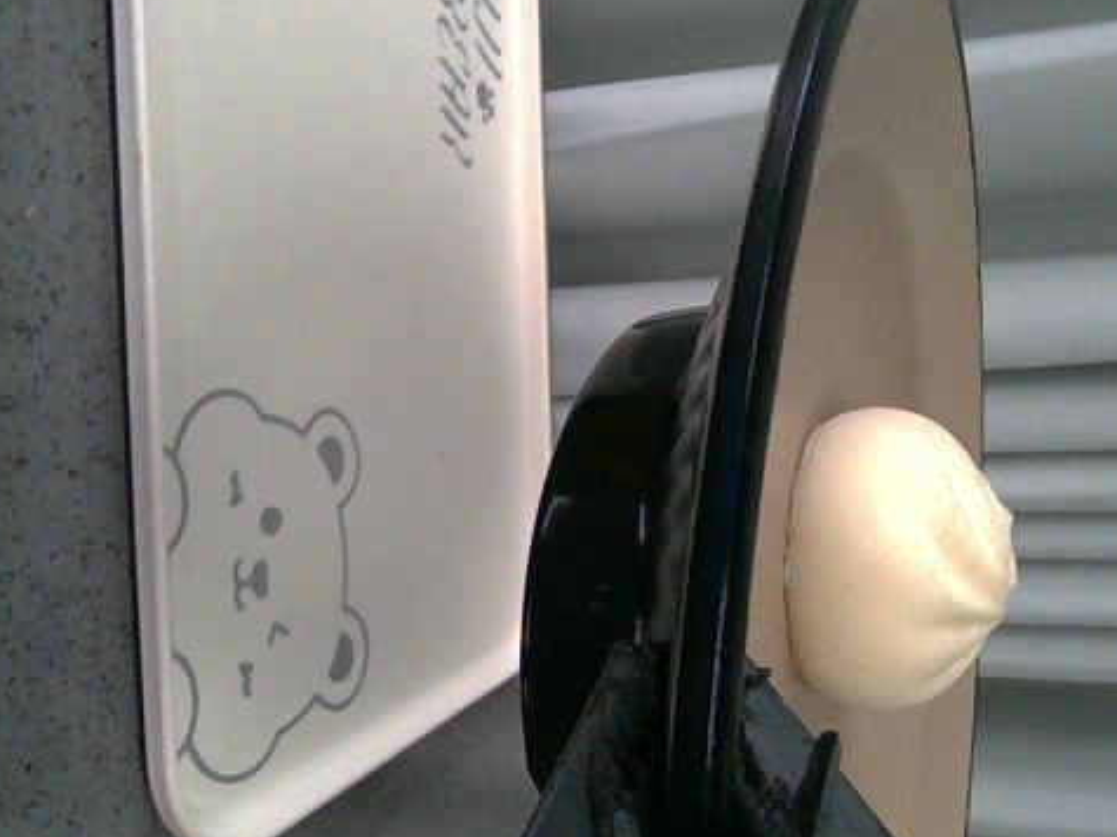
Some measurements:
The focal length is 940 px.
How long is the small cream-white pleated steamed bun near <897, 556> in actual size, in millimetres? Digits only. 54
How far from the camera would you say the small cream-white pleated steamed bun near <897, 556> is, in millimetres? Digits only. 158
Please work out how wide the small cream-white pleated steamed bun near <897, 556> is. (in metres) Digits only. 0.038
